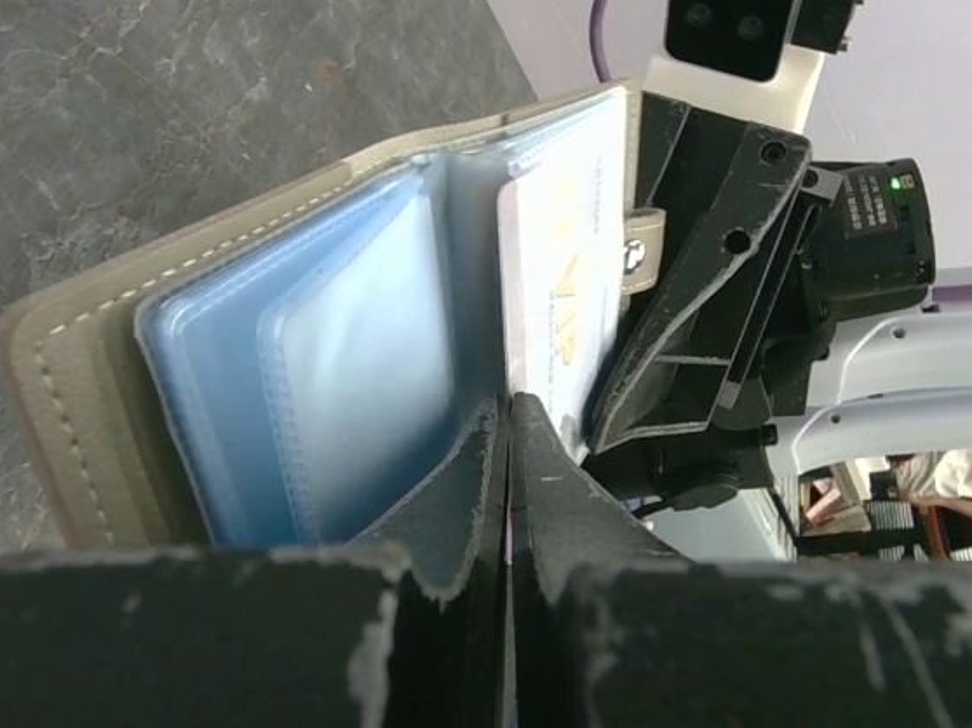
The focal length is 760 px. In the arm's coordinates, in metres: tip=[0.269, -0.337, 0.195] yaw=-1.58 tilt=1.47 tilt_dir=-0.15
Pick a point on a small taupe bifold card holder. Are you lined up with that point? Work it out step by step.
Small taupe bifold card holder: pixel (248, 378)
Where the gripper would land, going straight down: (42, 534)
Error right in the picture ≈ -0.060 m, after correcting for the viewing angle (in raw pixels, the point is right of the landing spot)
Error up in the picture ≈ -0.017 m, after correcting for the viewing angle (in raw pixels, the point is above the landing spot)
Picture right, in the arm's axes = (cos(yaw), sin(yaw)) = (cos(-1.58), sin(-1.58)) = (-0.009, -1.000)
Picture up, in the arm's axes = (-sin(yaw), cos(yaw)) = (1.000, -0.009)
Move = error right × picture right + error up × picture up = -0.060 × (-0.009, -1.000) + (-0.017) × (1.000, -0.009) = (-0.016, 0.060) m
Goal = tip + move = (0.269, -0.337) + (-0.016, 0.060) = (0.253, -0.277) m
Distance to move = √((-0.016)² + 0.060²) = 0.062 m
Lined up (within 0.02 m)? 0.062 ≥ 0.02, so no
